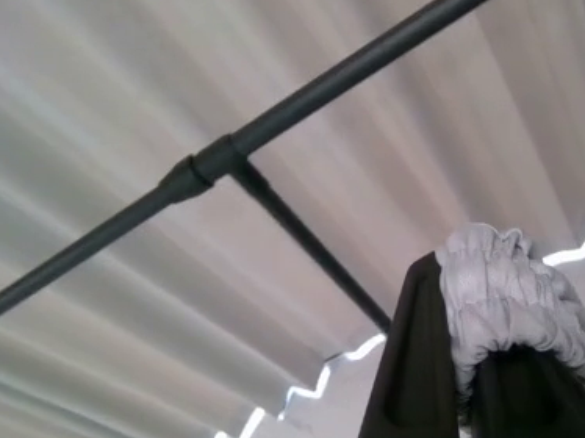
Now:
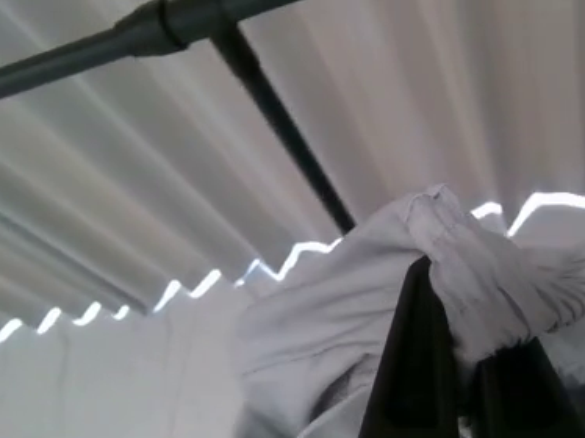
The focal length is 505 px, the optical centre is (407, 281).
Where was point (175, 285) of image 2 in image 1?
[222, 436]
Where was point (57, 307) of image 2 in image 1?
out of view
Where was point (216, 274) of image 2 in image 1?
[259, 412]
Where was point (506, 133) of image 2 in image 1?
[486, 210]
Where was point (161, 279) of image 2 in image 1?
[208, 433]
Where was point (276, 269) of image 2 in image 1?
[312, 389]
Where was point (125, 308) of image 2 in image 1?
out of view
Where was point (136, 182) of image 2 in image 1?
[171, 343]
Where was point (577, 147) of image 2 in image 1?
[553, 204]
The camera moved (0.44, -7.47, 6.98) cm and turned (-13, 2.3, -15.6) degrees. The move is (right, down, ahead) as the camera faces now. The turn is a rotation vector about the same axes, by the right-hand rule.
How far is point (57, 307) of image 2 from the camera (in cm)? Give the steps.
Same point in image 1: out of view, so can't triangulate
Estimated depth ≈ 180.0 cm
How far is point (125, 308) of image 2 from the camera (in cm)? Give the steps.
Same point in image 1: out of view, so can't triangulate
Estimated depth ≈ 178.6 cm
